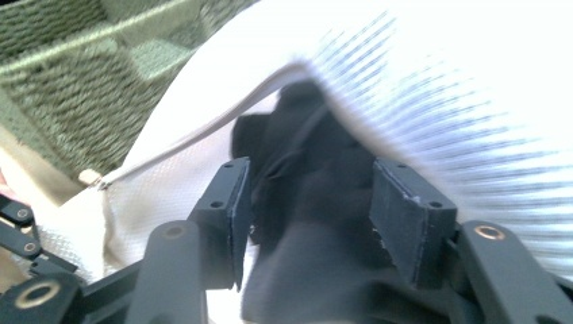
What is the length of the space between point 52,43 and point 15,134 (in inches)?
10.38

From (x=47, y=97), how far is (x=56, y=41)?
1.277ft

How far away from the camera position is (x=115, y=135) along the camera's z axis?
263mm

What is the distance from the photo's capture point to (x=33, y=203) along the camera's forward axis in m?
0.262

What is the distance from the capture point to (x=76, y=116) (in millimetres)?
230

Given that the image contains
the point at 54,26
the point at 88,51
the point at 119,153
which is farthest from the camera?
the point at 54,26

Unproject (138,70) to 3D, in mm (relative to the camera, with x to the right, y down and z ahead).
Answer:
(-128, -79, 254)

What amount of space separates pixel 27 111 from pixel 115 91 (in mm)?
61

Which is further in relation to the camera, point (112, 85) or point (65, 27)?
point (65, 27)

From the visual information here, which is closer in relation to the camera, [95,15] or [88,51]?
[88,51]

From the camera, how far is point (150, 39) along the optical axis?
25.2 centimetres

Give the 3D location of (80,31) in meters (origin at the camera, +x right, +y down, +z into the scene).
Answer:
(-0.362, -0.229, 0.514)

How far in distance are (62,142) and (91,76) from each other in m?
0.057

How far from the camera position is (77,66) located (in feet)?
0.710

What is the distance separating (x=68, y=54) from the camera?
0.209 m

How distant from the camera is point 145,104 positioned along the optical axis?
27.3 cm

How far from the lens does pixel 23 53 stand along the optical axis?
18.38 inches
